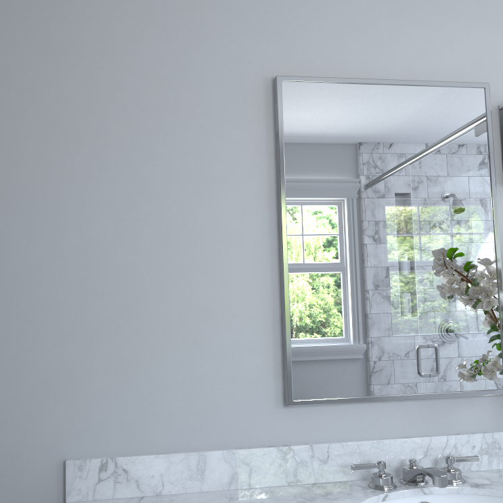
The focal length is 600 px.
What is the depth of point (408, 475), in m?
1.655
